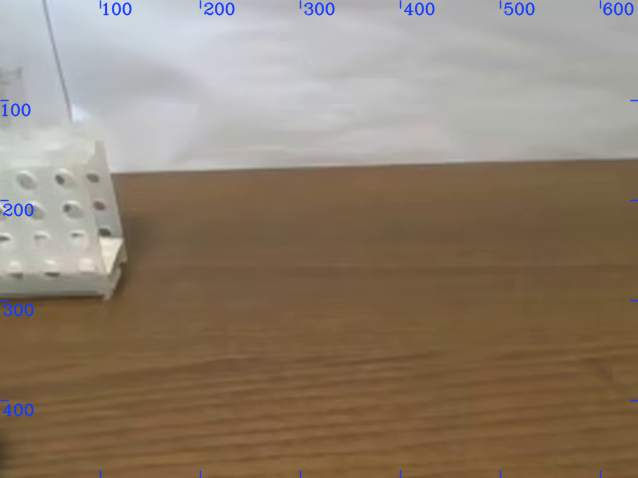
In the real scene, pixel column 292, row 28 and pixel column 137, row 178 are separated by 6.7 inches, point to point.
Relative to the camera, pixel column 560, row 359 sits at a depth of 15.4 inches.
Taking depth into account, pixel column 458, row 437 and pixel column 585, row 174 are 12.8 inches apart.
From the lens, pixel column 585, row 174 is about 23.5 inches away.
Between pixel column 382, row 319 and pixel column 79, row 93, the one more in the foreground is pixel column 382, row 319.
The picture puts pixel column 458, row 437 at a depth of 13.5 inches.
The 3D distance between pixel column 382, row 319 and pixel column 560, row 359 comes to 4.0 inches.
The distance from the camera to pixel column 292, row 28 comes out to 23.0 inches.
